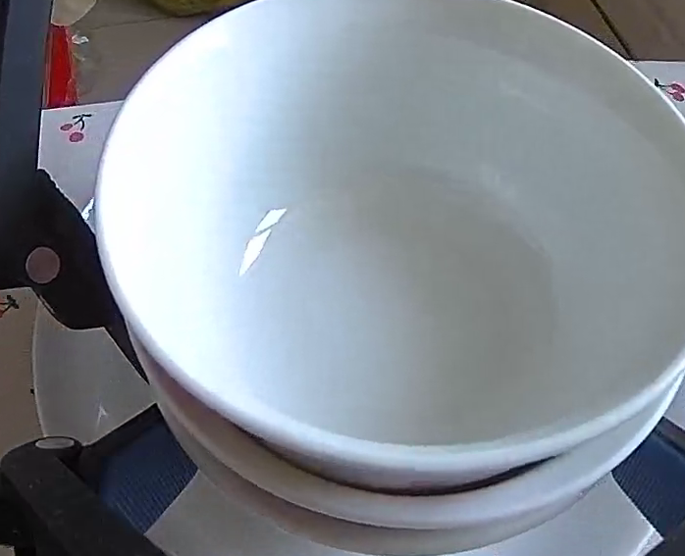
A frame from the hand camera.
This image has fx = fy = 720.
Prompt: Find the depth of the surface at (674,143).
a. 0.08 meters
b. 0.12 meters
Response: b

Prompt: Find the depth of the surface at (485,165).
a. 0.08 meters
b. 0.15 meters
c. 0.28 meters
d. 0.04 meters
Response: b

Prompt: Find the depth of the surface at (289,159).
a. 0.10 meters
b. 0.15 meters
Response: b

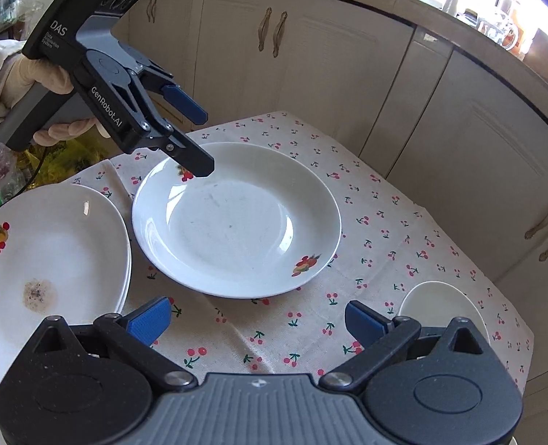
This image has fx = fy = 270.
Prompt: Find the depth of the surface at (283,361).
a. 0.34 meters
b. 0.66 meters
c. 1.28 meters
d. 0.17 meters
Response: d

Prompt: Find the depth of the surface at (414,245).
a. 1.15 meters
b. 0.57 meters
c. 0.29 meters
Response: c

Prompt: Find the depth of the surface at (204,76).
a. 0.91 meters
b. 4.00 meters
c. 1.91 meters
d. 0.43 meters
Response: a

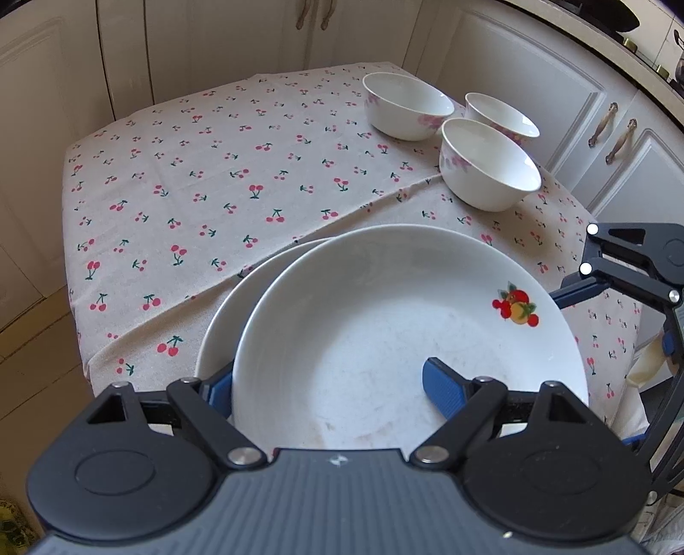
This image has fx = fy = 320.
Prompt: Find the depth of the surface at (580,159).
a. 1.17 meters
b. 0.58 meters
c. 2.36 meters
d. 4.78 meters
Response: b

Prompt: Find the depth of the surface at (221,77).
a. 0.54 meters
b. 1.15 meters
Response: a

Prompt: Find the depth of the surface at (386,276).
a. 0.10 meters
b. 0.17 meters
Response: b

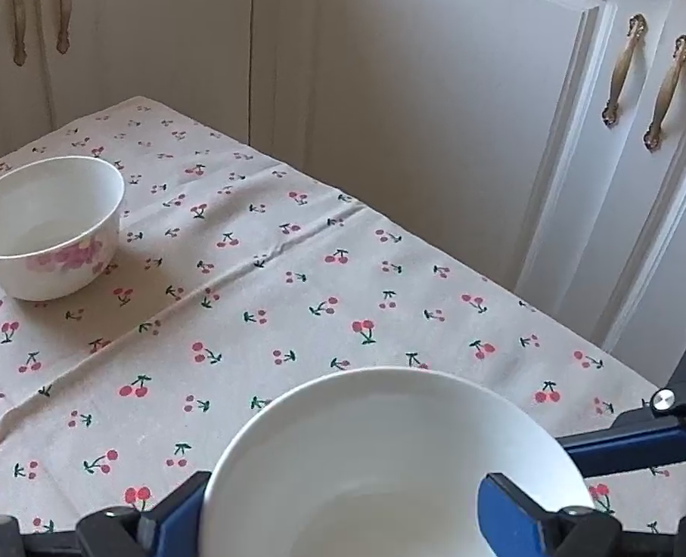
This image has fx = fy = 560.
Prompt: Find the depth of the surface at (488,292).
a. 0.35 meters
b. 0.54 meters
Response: a

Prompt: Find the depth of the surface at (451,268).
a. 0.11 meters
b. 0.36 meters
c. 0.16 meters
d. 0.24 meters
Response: b

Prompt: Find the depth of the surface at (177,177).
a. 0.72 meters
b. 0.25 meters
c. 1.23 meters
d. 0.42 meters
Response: d

